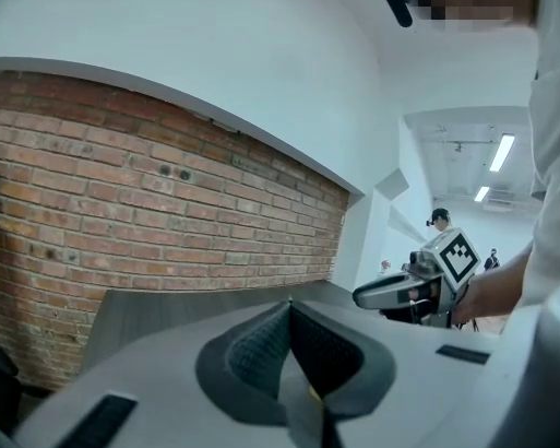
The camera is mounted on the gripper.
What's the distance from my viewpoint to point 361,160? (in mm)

Roughly 986mm.

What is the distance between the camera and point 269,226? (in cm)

Roughly 79.8cm.

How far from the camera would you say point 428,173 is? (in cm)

Roughly 292.0cm.

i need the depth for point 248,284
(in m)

Roughly 0.769m.

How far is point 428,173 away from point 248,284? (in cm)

Roughly 444.2cm.

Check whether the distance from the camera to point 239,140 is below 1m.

Yes.

